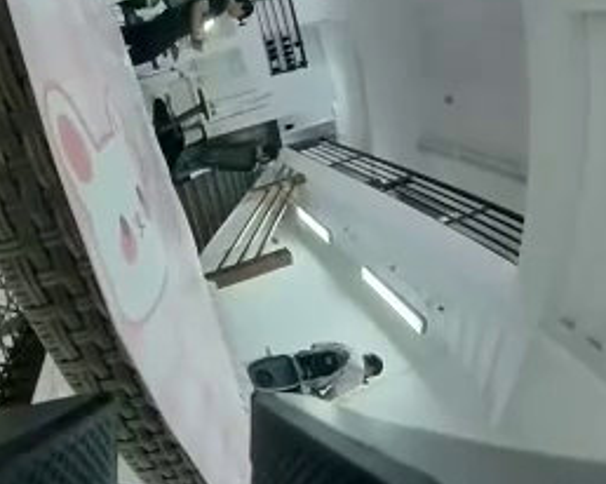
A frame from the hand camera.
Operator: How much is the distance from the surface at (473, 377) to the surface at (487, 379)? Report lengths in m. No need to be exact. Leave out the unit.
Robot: 0.2
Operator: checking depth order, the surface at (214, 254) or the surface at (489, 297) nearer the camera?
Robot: surface at (489, 297)
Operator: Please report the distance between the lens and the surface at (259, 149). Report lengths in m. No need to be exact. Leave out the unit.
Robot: 2.3
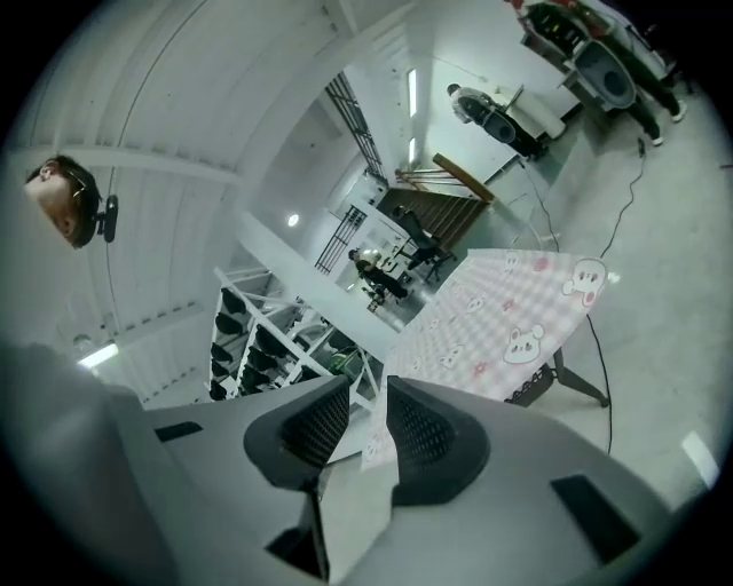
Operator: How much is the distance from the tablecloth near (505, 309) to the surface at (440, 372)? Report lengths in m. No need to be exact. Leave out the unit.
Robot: 0.2
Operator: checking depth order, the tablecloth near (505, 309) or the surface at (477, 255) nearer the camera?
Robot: tablecloth near (505, 309)
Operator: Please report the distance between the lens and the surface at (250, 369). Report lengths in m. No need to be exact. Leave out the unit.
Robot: 1.2
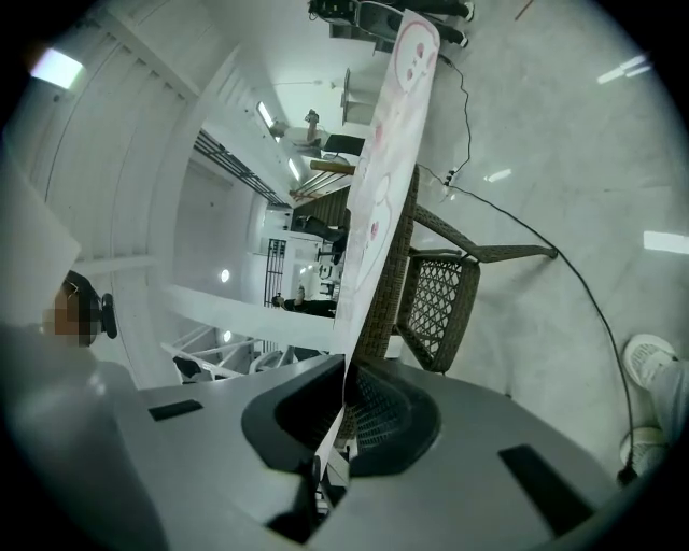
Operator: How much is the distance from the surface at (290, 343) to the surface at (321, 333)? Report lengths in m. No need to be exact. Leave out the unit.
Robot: 0.3
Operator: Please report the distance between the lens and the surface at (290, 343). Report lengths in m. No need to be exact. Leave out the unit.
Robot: 1.2
